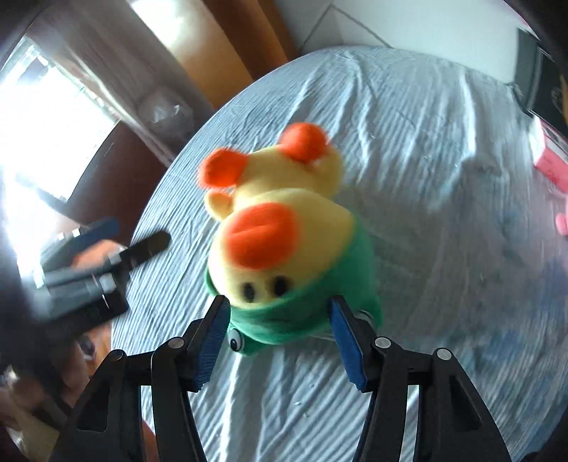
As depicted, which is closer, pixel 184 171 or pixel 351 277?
pixel 351 277

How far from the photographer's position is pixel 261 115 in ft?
1.110

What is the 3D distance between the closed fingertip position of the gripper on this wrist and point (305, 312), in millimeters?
16

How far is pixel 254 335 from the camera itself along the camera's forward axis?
12.8 centimetres

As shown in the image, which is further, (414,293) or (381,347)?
(414,293)

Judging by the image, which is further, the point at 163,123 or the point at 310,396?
the point at 163,123

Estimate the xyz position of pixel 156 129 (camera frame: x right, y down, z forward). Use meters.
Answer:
(-0.660, -0.597, 0.912)

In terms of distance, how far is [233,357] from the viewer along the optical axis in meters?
0.198

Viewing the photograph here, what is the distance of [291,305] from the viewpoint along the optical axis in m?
0.119

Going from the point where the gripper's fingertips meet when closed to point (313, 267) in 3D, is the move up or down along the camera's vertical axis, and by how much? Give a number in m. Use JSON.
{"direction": "up", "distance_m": 0.023}

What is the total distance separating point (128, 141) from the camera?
0.957 meters

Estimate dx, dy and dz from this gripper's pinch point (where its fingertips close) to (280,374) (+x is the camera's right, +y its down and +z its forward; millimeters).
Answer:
(-1, 84, 46)

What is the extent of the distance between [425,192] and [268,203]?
0.552 ft

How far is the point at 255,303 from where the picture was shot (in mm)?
121

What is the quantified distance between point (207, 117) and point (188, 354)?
1256mm

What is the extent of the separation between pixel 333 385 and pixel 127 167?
139.1 cm

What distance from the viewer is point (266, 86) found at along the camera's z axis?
15.20 inches

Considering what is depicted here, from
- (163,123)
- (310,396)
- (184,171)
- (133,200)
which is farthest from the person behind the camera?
(133,200)

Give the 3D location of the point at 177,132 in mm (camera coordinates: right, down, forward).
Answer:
(-551, -584, 975)

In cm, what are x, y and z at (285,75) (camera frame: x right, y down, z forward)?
(1.2, -36.5, 38.1)

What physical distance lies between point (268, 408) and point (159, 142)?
1260mm

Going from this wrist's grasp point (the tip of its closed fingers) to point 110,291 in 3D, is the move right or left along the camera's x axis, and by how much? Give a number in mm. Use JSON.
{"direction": "left", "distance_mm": 76}

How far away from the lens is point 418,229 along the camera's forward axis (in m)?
0.178

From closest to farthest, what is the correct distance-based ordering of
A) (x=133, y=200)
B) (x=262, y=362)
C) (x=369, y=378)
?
(x=369, y=378), (x=262, y=362), (x=133, y=200)

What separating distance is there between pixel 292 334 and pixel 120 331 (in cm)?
33.7

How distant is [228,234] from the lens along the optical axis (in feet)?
0.410

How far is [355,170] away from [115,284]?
0.788 feet
